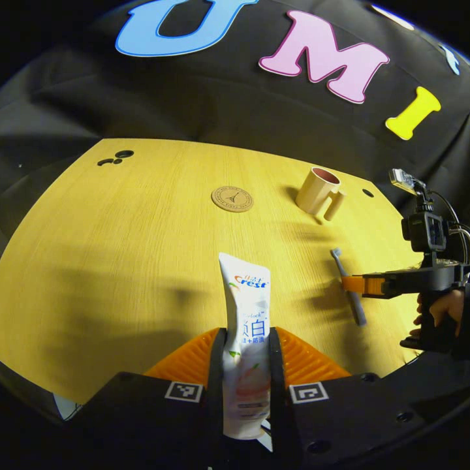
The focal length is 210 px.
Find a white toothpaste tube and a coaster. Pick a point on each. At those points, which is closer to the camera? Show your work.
White toothpaste tube: at (245, 276), depth ≈ 13.9 cm
Coaster: at (231, 198), depth ≈ 43.1 cm
Comparison: 13.9 < 43.1
Closer to the camera: white toothpaste tube
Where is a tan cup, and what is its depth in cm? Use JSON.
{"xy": [320, 187], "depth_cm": 41.9}
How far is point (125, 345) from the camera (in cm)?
18.8
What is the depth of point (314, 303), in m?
0.31
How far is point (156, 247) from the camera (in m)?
0.30
